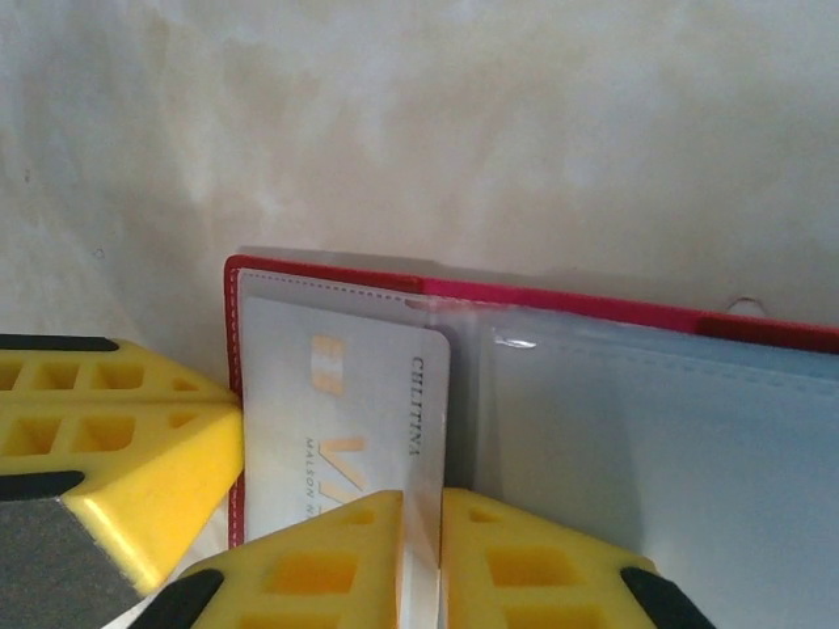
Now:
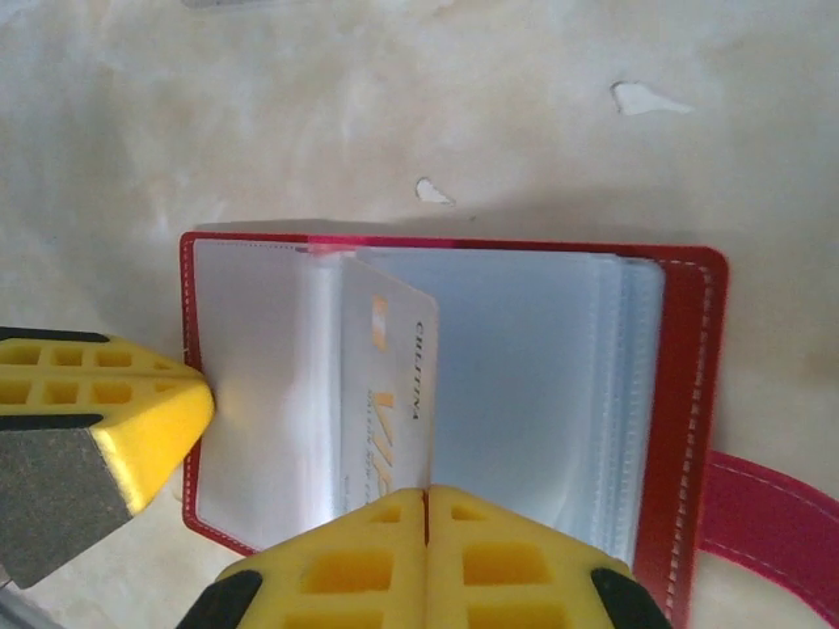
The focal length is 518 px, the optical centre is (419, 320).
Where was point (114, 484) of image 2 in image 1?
moved
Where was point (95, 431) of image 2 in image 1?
moved
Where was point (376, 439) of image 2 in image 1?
moved
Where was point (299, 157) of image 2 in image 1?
[474, 206]
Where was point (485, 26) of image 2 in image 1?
out of view
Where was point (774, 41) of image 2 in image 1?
out of view
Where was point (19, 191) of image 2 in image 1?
[56, 180]
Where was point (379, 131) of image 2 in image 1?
[649, 187]
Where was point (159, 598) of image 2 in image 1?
out of view
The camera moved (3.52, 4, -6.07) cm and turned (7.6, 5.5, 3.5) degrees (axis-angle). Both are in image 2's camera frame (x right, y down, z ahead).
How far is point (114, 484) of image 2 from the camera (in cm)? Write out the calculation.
In image 1: it moved, so can't triangulate
Estimated depth ~ 13.9 cm
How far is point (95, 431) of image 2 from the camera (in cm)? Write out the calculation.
In image 1: it moved, so can't triangulate
Estimated depth ~ 13.0 cm
